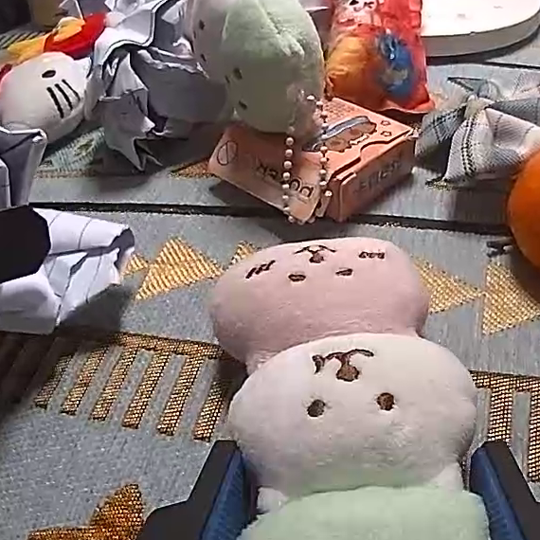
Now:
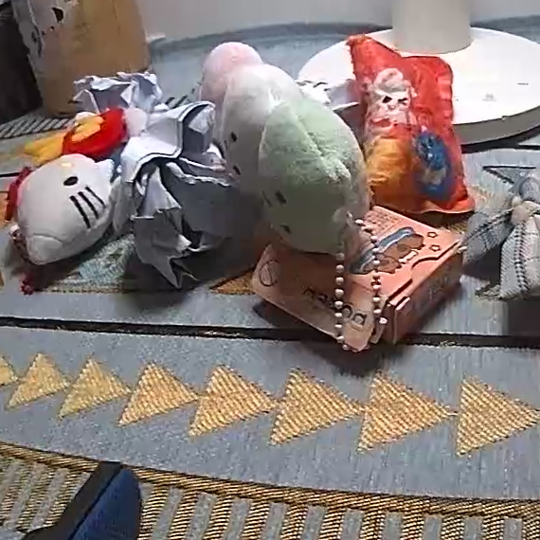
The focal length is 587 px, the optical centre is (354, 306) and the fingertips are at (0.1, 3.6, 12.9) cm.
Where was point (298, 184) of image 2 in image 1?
[254, 58]
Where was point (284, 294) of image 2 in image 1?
[238, 171]
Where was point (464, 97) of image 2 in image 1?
[436, 14]
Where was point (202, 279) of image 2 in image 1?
[165, 164]
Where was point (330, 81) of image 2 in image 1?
out of view
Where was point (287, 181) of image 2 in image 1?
[243, 56]
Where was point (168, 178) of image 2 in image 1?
[137, 63]
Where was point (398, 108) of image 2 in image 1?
[363, 10]
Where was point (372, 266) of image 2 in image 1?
[323, 145]
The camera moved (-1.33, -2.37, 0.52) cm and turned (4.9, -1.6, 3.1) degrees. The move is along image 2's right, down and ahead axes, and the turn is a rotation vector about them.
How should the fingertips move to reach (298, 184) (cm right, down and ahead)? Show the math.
Same point in image 1: (254, 58)
Lens distortion: too large to triangulate
Estimated depth: about 16.7 cm
Right of the camera = (x - centre x) * depth / focal length = (298 - 354) * 16.7 / 587 = -1.6 cm
Down from the camera = (y - centre y) * depth / focal length = (184 - 306) * 16.7 / 587 = -3.5 cm
Offset = (right, down, depth) - fingertips = (-1.6, -3.5, 16.7) - (0.1, 3.6, 12.9) = (-1.7, -7.1, 3.8) cm
Between the fingers? no
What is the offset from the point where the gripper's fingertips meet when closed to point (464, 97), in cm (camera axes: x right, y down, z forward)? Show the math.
Same point in image 1: (436, 14)
Lens distortion: noticeable, but triangulation still works here
With the camera's turn undone = (436, 14) rotated by (-4.9, 1.6, -3.1) degrees = (435, 69)
Disparity in x = 435 - 464 = -29 px
Pixels from centre = 435 - 354 = 81 px
Depth = (focal length * move right - pixels from centre * move ahead) / disparity = (587 * (-1.33) - 81 * 0.52) / (-29) = (-780.71 - 42.12) / (-29) = -822.83 / (-29) = 28.4 cm
Right of the camera: about 5.6 cm
Down from the camera: about -10.7 cm
Offset = (right, down, depth) - fingertips = (5.6, -10.7, 28.4) - (0.1, 3.6, 12.9) = (5.5, -14.3, 15.5) cm
Between the fingers? no
